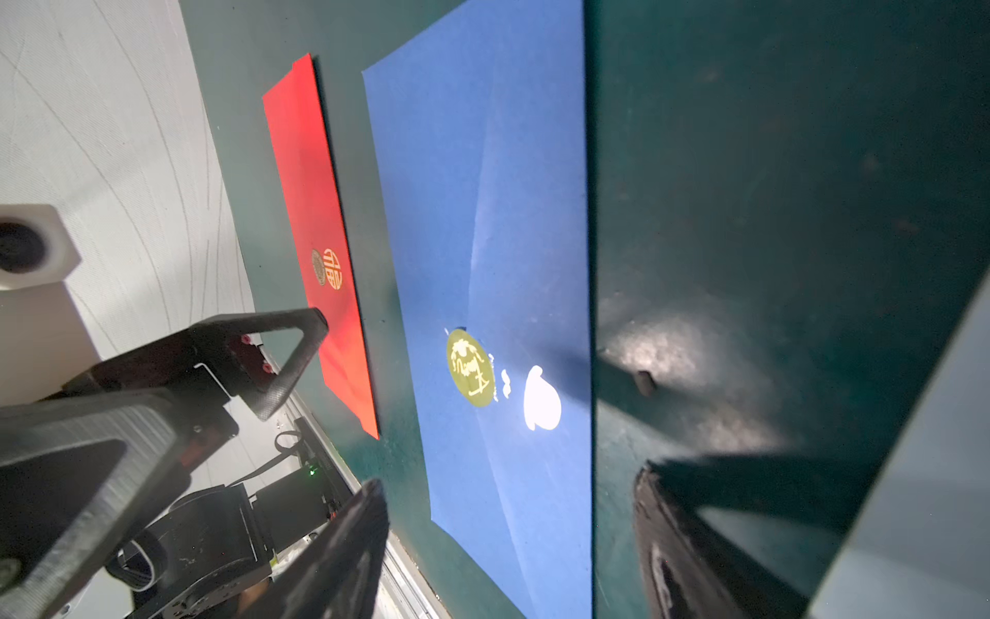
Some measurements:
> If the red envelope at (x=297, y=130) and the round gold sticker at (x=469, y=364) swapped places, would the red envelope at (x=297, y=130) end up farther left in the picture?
No
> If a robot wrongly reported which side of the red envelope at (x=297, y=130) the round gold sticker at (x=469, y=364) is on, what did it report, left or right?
Left
